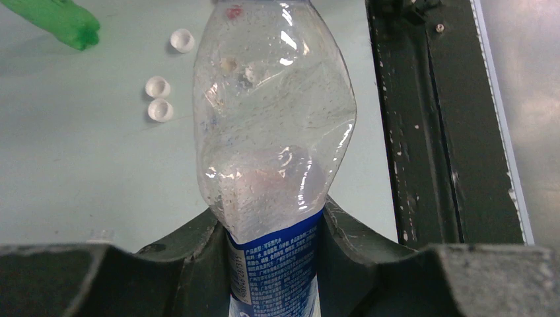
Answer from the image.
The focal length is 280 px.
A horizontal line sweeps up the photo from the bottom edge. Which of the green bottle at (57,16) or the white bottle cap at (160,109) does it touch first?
the white bottle cap
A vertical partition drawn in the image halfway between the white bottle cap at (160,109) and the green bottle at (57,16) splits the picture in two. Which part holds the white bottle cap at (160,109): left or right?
right
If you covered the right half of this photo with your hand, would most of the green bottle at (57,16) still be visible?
yes
